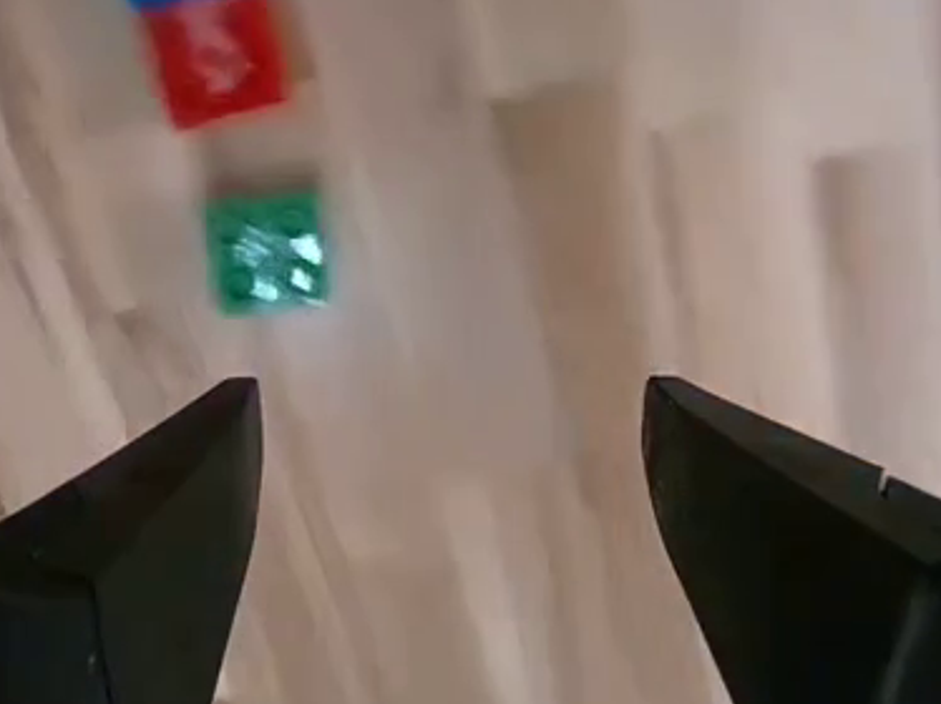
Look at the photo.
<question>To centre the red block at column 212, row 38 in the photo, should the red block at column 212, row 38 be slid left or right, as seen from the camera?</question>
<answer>right</answer>
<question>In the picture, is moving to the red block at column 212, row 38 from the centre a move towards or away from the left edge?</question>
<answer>towards</answer>
